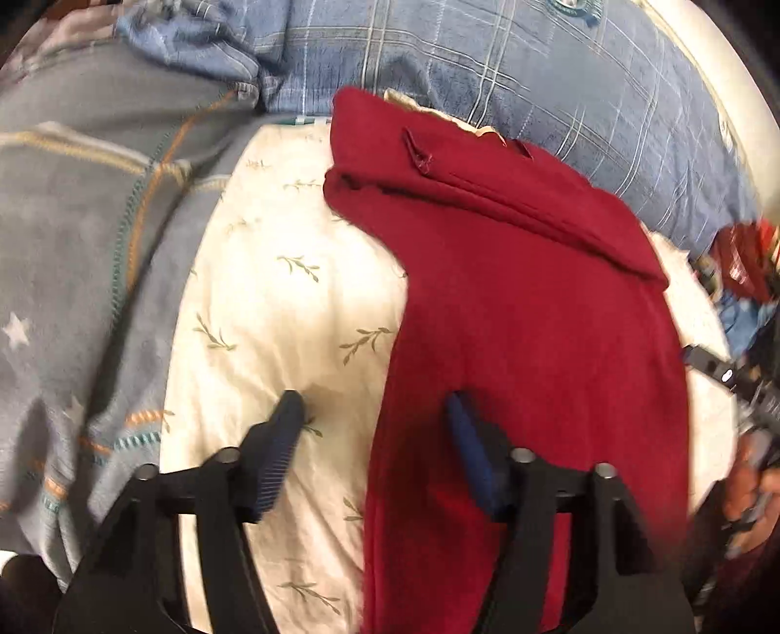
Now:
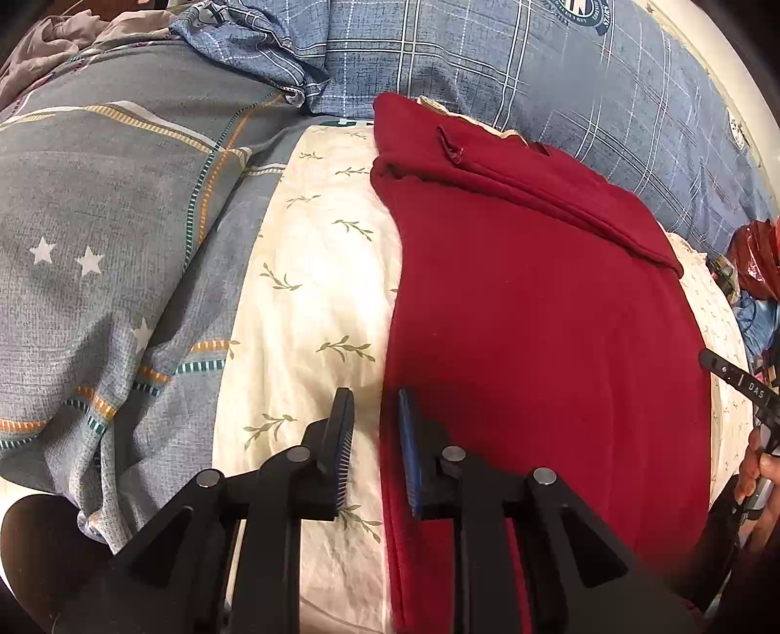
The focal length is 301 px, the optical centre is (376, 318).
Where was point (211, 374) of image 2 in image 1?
[149, 447]
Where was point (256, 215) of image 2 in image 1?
[191, 246]
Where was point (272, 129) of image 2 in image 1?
[219, 134]
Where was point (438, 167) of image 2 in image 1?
[402, 177]
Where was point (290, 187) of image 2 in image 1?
[232, 207]
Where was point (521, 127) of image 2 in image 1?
[499, 122]
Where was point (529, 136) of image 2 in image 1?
[507, 133]
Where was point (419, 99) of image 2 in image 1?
[387, 92]
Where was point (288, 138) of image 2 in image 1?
[236, 142]
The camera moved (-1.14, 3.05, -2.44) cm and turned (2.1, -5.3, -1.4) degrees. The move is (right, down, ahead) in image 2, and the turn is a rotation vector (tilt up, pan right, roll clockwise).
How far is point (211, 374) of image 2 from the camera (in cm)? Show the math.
Same point in image 1: (149, 447)
Lens distortion: too large to triangulate
Depth by eye ≈ 12.2 cm
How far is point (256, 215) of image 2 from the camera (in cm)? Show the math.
Same point in image 1: (191, 246)
Lens distortion: too large to triangulate
Depth by eye ≈ 18.5 cm
